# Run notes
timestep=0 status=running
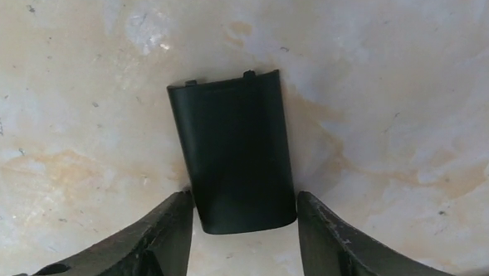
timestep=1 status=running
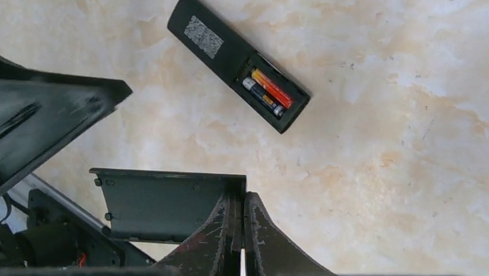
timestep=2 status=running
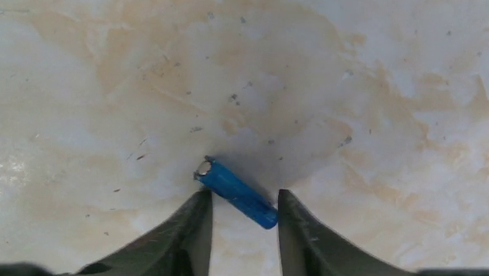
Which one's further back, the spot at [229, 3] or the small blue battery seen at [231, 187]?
the small blue battery seen at [231, 187]
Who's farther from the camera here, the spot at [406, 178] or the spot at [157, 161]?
the spot at [406, 178]
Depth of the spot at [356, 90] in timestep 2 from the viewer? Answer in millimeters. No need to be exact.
134 mm
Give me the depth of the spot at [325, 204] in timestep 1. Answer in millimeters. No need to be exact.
291 mm
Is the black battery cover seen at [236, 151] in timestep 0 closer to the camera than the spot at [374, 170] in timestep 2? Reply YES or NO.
YES
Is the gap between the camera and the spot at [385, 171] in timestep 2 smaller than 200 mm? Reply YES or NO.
YES
